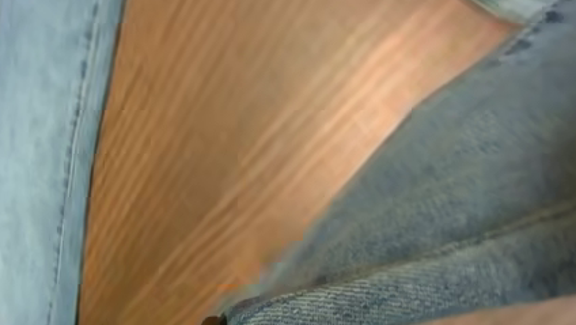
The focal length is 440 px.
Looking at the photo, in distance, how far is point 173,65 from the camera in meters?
0.332

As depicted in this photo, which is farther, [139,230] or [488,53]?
[139,230]

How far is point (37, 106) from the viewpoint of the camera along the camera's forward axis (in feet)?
1.276

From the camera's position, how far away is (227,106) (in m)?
0.319

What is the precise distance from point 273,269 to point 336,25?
17.1 cm

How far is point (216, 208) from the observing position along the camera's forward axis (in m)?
0.331

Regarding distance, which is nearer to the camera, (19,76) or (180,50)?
(180,50)

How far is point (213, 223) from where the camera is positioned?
0.333 metres

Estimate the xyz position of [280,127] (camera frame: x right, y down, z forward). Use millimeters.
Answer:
(-6, -24, 306)

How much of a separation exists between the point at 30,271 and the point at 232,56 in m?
0.308

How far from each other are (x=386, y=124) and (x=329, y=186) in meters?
0.054

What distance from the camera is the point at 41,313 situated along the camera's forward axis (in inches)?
16.42

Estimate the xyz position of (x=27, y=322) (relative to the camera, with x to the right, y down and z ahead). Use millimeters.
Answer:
(-274, 169, 427)

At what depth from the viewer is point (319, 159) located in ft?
0.980

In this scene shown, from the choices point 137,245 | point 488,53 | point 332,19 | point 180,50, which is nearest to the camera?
point 488,53

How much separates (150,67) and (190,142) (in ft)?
0.225

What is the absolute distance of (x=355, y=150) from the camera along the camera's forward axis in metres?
0.290

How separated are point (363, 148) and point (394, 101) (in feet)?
0.113

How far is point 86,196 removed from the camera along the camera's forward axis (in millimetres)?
378

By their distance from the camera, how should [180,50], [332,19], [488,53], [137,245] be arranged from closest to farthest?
[488,53] → [332,19] → [180,50] → [137,245]

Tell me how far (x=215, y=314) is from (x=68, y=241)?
0.541ft

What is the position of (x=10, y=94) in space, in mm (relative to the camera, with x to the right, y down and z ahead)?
(-271, -67, 401)

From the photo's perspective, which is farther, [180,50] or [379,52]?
[180,50]
